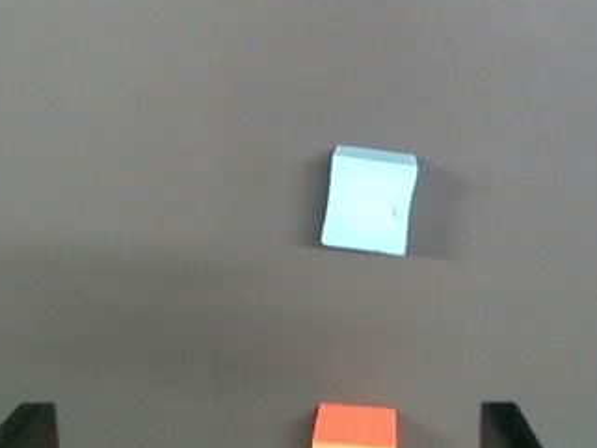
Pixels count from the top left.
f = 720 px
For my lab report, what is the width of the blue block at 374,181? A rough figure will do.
0.06 m

